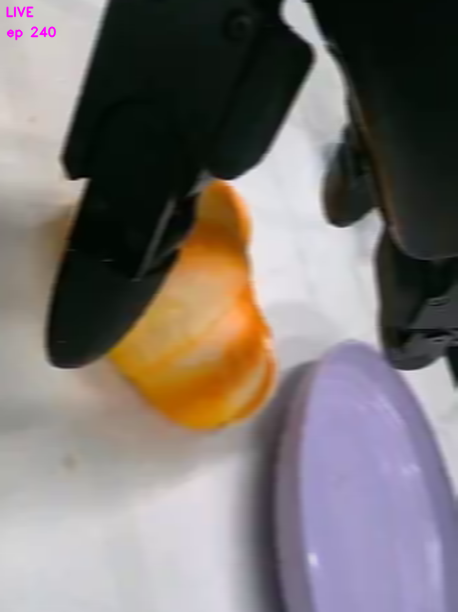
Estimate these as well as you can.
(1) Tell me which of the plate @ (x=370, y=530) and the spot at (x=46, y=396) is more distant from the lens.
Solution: It's the plate @ (x=370, y=530).
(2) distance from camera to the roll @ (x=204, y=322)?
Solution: Estimated at 167 millimeters.
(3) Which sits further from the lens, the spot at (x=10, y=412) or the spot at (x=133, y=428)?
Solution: The spot at (x=133, y=428), it's more distant.
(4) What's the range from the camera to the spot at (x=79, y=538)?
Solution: It's about 162 millimeters away.
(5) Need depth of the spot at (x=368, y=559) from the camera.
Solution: Estimated at 284 millimeters.
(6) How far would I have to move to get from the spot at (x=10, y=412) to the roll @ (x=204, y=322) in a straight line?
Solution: It comes to 61 millimeters.
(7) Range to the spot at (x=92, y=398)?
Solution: Roughly 180 millimeters.
